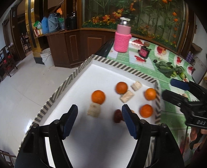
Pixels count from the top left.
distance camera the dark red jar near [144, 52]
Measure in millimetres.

About 345 mm

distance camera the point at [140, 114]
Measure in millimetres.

About 155 mm

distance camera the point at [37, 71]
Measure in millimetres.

About 1359 mm

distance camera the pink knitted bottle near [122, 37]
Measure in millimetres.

About 314 mm

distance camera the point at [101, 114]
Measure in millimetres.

About 158 mm

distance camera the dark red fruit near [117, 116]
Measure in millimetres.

About 143 mm

